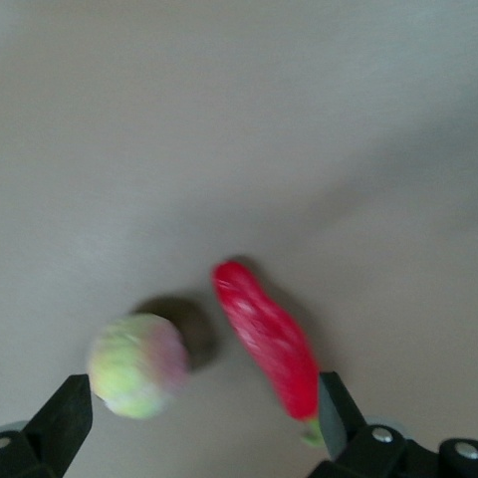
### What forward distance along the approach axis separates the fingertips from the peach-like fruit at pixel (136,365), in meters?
Roughly 0.107 meters.

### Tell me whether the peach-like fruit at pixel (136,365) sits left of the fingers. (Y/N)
Y

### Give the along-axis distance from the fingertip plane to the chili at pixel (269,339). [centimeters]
That'd be 11.9 centimeters.

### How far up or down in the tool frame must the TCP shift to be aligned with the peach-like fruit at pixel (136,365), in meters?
In the gripper's own frame, the vertical correction needed to align with the peach-like fruit at pixel (136,365) is 0.042 meters down.

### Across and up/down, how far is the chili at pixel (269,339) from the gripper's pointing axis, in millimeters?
The sideways and vertical offset from the gripper's axis to the chili at pixel (269,339) is 41 millimeters right and 27 millimeters down.

